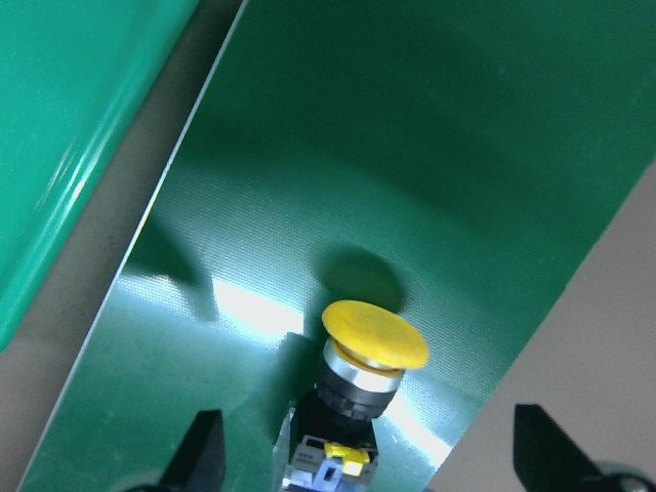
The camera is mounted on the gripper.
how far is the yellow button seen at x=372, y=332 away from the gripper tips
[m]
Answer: About 0.030 metres
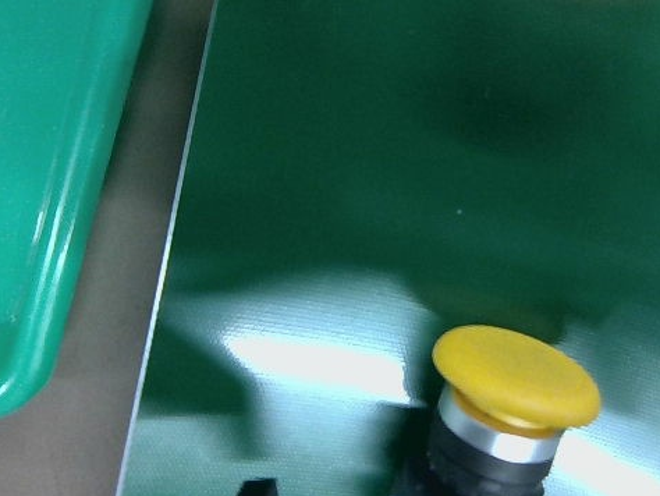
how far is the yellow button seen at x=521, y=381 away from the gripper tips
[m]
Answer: About 0.039 metres
